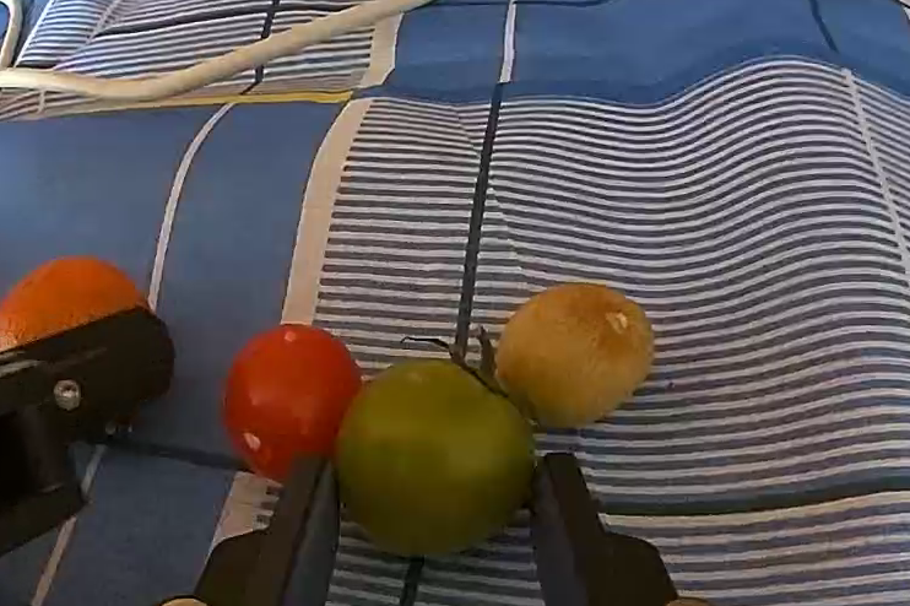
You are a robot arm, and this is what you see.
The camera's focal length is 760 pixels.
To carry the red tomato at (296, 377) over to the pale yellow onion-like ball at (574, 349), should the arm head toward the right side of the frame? Yes
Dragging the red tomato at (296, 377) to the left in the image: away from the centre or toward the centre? Away from the centre
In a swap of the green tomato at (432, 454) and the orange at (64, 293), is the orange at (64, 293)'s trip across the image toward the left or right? Right
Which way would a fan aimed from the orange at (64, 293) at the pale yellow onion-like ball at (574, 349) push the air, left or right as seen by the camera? Right
